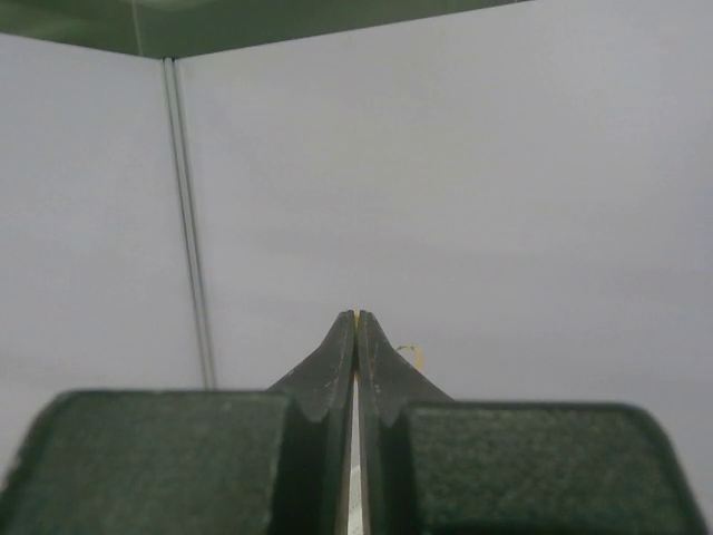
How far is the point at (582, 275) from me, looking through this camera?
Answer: roughly 65.9 centimetres
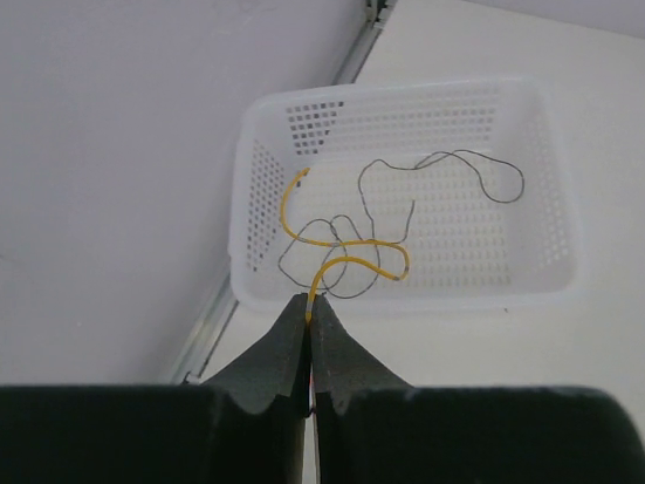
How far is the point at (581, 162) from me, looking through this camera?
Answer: roughly 58.0 centimetres
